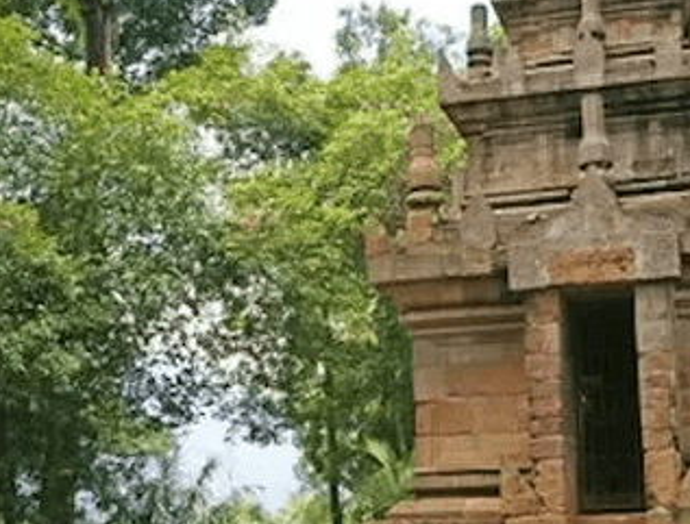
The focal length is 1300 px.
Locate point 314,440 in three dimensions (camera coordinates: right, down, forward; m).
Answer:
(-0.66, 3.88, 28.14)

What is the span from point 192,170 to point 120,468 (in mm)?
6195

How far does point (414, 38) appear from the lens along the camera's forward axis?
30145 mm

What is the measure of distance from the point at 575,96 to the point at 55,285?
33.3ft

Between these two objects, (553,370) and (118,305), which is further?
(118,305)

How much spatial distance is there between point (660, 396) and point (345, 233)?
1316cm

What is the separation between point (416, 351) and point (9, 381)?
967 centimetres

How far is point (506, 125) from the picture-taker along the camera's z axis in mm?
12591

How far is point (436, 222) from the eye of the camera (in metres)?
11.9

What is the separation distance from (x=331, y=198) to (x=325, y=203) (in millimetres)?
141

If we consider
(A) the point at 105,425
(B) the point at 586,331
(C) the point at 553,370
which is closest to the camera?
(C) the point at 553,370

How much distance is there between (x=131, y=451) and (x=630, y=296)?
12731mm

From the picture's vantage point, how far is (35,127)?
70.5ft

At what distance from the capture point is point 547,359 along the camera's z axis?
34.2 feet

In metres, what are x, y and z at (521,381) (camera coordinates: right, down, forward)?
(1.56, 1.06, 11.42)

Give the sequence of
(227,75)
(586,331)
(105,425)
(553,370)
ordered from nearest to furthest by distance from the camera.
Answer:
(553,370) < (586,331) < (105,425) < (227,75)

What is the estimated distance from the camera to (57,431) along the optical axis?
21.1m

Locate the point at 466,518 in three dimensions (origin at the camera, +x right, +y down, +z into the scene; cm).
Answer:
(101, 214, 1068)

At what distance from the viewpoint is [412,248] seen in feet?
37.6

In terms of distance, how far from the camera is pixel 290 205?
22.6 m

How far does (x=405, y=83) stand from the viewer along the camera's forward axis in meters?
24.2

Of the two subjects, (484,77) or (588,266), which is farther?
(484,77)

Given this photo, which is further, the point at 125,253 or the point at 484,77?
the point at 125,253
